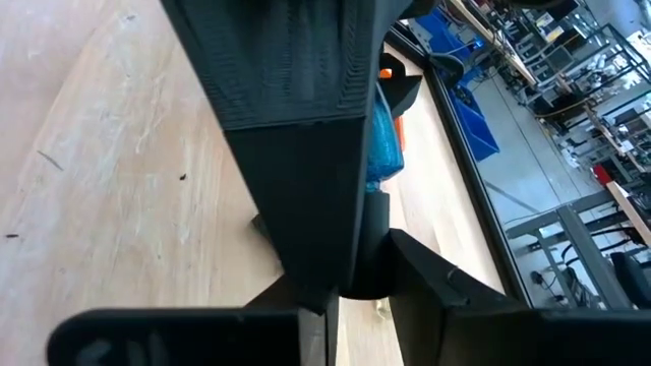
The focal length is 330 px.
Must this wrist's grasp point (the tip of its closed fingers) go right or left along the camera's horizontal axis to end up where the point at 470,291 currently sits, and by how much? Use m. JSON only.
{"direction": "right", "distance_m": 0.018}

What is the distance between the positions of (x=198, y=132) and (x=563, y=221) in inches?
106.34

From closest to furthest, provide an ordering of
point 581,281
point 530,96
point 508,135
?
point 581,281, point 508,135, point 530,96

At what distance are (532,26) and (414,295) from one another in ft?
18.795

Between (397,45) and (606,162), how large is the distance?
5.202 metres

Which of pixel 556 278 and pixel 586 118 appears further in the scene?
pixel 586 118

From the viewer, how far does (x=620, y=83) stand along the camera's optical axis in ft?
13.602

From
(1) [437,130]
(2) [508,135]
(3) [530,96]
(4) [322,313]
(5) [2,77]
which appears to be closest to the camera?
(4) [322,313]

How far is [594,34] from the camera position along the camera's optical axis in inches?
166.12

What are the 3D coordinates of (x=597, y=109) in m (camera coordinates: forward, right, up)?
(4.318, 3.555, 1.005)

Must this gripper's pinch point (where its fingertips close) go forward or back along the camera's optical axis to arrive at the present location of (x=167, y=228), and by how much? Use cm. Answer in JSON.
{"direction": "forward", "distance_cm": 6.7}

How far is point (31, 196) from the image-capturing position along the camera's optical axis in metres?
0.145

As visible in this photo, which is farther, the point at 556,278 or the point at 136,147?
the point at 556,278

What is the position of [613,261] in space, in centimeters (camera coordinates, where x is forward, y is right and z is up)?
(242.5, 211.6, -56.6)

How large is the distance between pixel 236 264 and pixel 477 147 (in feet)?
10.445

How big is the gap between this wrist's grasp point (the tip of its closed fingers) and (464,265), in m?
0.288

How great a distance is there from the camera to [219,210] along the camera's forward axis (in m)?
0.201

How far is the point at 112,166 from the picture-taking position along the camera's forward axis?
17.4 centimetres

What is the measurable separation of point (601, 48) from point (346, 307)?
560.3 centimetres

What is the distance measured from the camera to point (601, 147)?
4.359 meters

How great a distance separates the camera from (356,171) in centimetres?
6.2

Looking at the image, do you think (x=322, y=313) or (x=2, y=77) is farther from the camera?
(x=2, y=77)

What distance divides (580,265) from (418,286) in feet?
10.078

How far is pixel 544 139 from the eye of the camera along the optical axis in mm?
5025

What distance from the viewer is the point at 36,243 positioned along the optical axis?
0.138 metres

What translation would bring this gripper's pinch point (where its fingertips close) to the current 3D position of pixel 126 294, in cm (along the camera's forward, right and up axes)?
(4.0, -10.3, -3.1)

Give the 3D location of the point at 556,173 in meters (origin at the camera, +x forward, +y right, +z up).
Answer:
(4.724, 3.297, 0.174)
